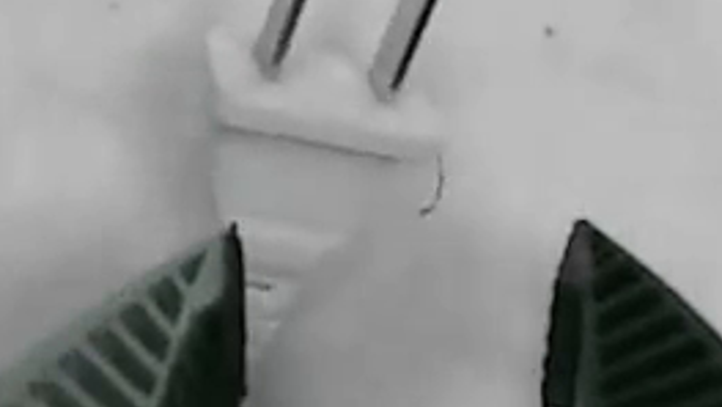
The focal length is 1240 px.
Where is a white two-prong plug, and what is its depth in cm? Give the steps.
Pixel: (330, 147)
Endpoints: (216, 135), (441, 138)
Size in the image = √((441 − 216)² + (138 − 135)²) = 225 px
Actual size ≈ 2.7 cm
Distance from the camera = focal length × actual size / size in the image = 1240 × 2.7 / 225 = 14.9 cm
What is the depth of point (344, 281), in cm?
15.1
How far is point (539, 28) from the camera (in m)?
0.149
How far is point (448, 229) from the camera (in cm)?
15.0
